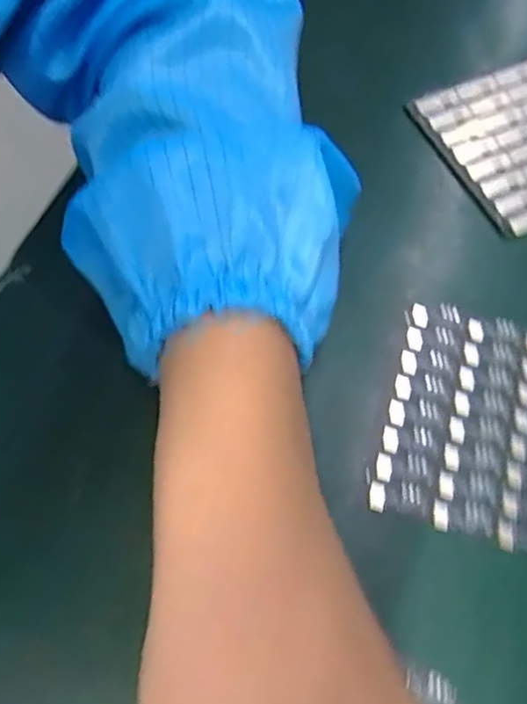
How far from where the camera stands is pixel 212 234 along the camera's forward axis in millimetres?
184

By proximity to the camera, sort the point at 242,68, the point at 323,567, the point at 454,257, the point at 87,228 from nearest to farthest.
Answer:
the point at 323,567 < the point at 87,228 < the point at 242,68 < the point at 454,257

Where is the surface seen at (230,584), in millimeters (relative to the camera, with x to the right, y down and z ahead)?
(-8, 57, 151)

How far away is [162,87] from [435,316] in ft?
0.47

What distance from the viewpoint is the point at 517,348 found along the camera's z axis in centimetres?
26.6

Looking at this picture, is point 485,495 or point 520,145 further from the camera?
point 520,145

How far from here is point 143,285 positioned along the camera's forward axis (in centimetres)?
19.0

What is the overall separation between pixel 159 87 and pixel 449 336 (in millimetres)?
152

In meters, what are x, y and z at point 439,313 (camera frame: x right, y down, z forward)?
(0.078, -0.017, 0.274)

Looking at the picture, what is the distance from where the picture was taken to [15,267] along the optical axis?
0.933 ft

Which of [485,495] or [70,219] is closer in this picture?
[70,219]

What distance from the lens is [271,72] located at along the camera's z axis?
232 mm

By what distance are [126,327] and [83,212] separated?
1.62 inches

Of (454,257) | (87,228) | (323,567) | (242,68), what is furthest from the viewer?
(454,257)

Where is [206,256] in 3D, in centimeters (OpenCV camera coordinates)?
(-1.6, -2.8, 18.2)

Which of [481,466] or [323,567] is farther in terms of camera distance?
[481,466]

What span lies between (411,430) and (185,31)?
17.2 cm

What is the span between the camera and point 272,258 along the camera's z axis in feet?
0.62

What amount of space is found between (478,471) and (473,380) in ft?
0.13

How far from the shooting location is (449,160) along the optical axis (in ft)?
1.03

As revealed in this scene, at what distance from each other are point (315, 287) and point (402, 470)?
8.5 cm

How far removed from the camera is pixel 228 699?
145mm

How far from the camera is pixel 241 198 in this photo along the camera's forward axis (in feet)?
0.62
